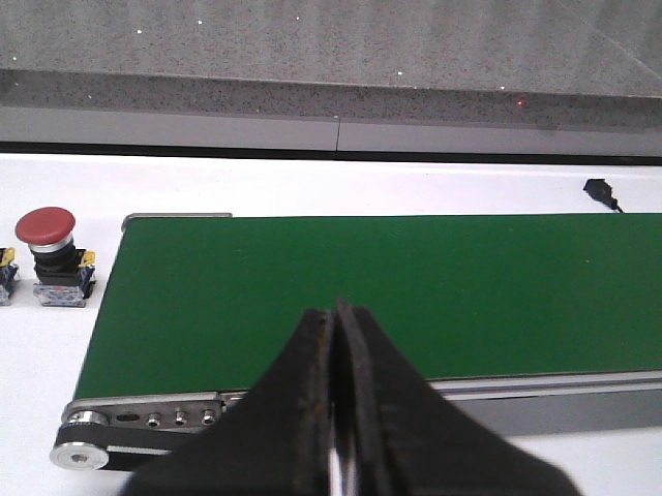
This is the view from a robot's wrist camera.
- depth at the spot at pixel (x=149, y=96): 52.7 cm.
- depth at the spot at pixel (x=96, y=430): 25.9 cm.
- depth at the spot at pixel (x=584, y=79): 58.2 cm.
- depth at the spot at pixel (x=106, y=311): 31.9 cm.
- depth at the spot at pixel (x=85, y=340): 38.3 cm.
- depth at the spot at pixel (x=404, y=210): 53.2 cm.
